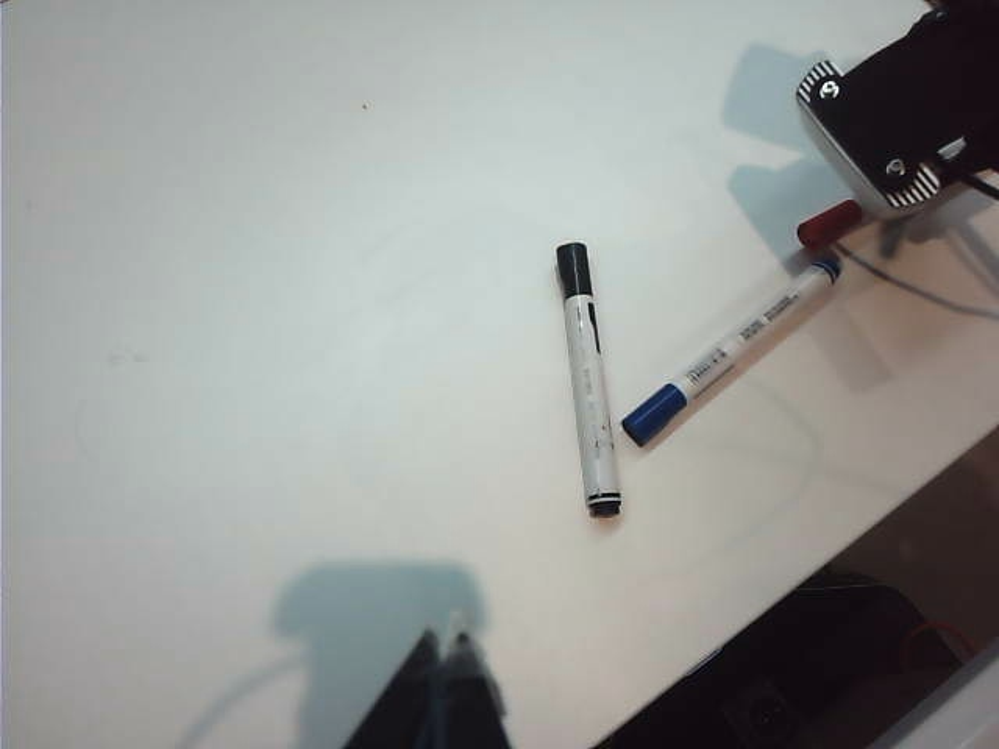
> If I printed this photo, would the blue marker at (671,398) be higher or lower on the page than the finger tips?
higher
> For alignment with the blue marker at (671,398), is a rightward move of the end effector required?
yes
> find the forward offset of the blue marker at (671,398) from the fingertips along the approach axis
approx. 236 millimetres
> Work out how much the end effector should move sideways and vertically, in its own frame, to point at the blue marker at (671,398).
85 millimetres right; 99 millimetres down
